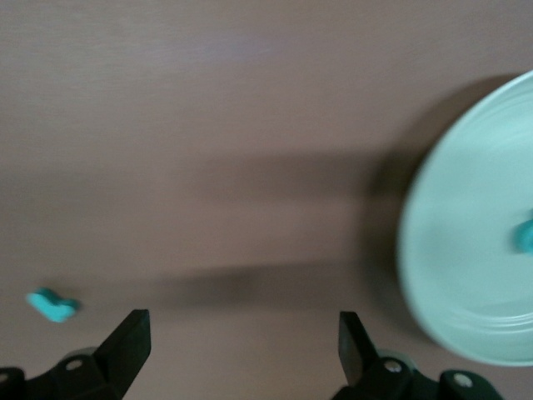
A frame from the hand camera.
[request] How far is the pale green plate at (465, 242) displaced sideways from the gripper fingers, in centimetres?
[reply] It comes to 14.2 centimetres to the right.
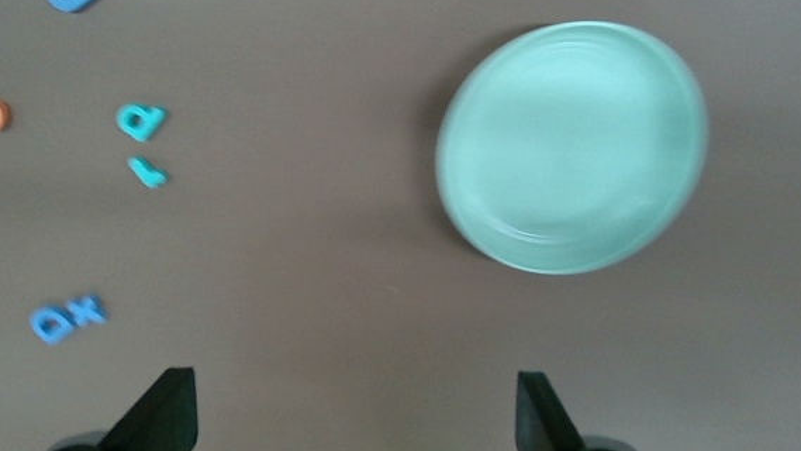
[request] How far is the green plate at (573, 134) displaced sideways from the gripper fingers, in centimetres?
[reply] It comes to 15.0 centimetres to the right.
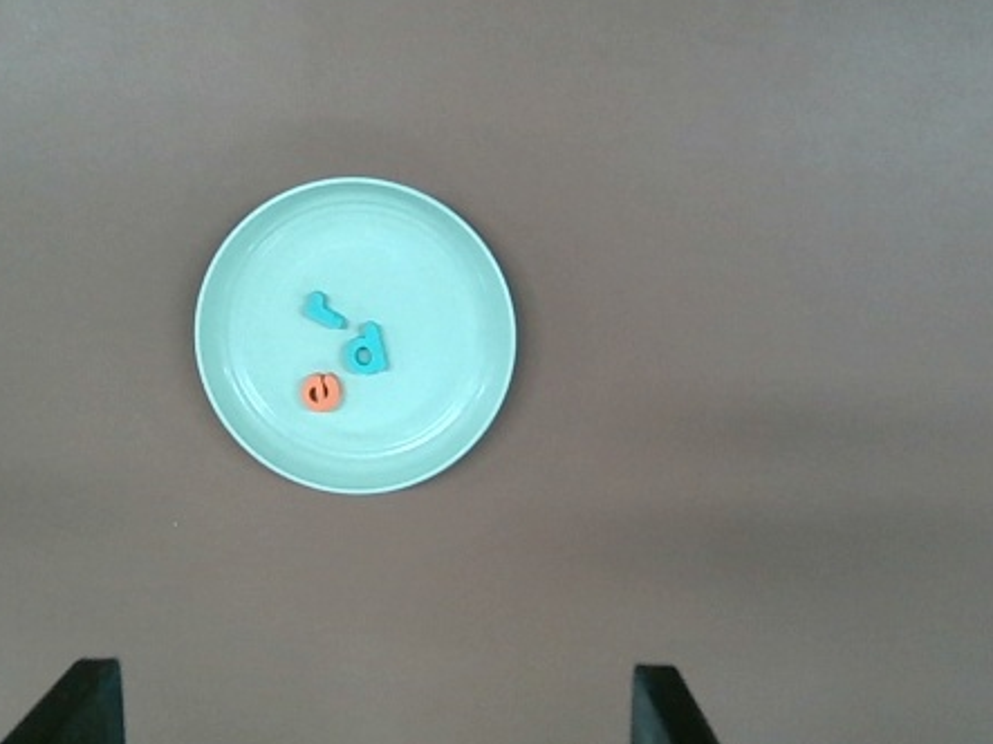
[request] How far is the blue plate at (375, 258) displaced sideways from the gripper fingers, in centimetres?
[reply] It comes to 2.8 centimetres to the left.
